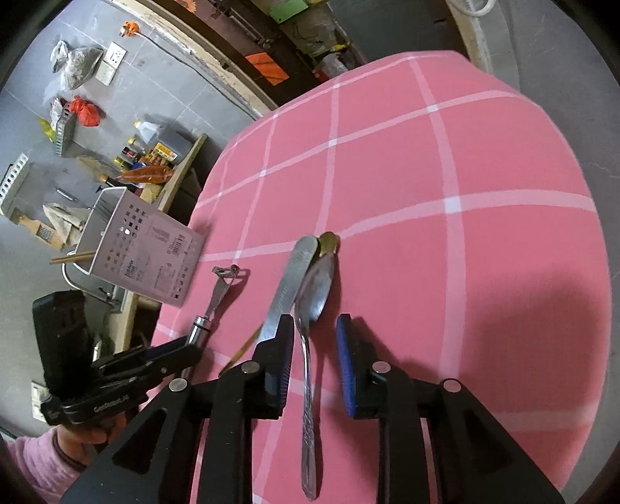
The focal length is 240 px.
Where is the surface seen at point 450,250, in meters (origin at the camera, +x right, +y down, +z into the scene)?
(0.064, -0.006, 0.096)

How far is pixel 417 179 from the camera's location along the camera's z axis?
0.410ft

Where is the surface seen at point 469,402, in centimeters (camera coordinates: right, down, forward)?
(5.1, 4.5, 5.4)

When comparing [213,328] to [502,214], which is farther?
[213,328]

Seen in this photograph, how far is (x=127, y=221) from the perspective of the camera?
21.4 centimetres

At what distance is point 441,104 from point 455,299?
5.81 inches

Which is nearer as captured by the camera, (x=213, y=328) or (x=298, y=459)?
(x=298, y=459)

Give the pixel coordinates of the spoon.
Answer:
(315, 294)

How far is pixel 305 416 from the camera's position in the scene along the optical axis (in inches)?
4.40

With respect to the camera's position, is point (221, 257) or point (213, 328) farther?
point (221, 257)

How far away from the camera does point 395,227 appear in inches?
4.86

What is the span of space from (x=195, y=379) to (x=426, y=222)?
0.223 meters

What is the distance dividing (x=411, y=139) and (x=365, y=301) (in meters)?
0.117

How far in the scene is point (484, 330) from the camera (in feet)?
0.246

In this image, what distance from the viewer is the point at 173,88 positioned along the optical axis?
0.526m

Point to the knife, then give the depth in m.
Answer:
(289, 287), 0.153 m

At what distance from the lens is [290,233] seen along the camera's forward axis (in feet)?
0.620

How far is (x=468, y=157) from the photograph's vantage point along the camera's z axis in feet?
0.343

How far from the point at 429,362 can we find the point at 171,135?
0.904 metres
